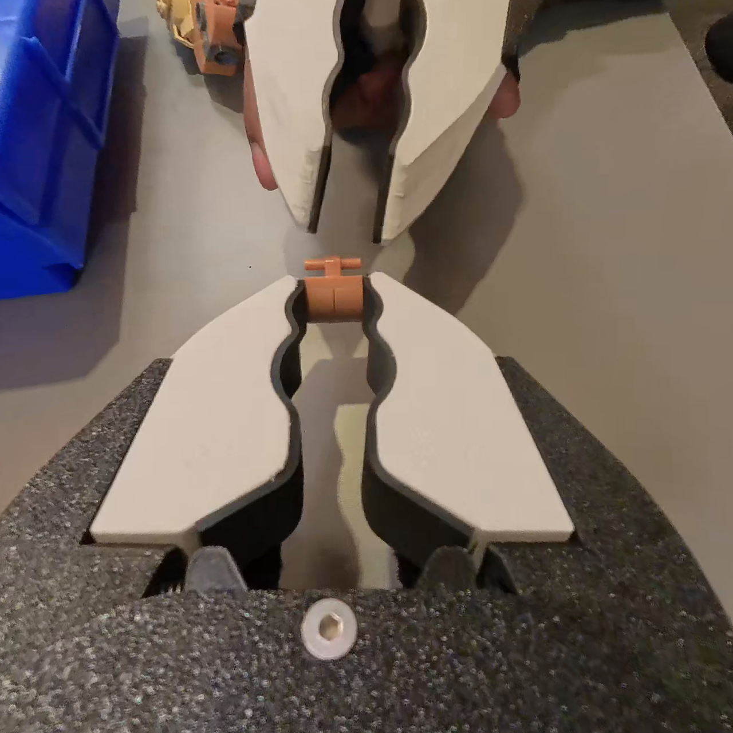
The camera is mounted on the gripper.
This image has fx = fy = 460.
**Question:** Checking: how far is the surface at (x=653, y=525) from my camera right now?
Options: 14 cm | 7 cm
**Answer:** 7 cm

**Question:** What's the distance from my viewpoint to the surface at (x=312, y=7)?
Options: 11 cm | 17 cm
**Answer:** 11 cm

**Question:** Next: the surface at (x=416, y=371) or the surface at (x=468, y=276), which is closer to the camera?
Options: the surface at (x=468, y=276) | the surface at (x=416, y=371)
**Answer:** the surface at (x=416, y=371)

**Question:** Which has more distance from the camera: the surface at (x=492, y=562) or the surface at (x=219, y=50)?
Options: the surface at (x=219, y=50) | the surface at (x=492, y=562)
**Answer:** the surface at (x=219, y=50)

